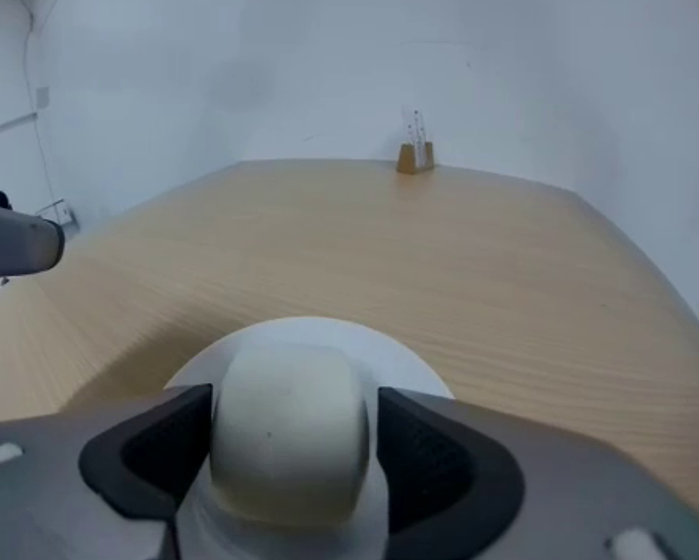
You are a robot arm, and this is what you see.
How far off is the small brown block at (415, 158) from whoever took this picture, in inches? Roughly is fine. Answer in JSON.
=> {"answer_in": 17}
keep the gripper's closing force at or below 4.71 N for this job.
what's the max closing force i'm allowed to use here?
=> the closing force limit is 4.71 N.
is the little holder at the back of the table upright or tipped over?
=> upright
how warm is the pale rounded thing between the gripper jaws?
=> i can't tell its temperature from a photo.
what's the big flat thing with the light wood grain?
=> it's a table top.
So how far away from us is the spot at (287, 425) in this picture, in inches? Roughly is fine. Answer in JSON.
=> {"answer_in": 3}
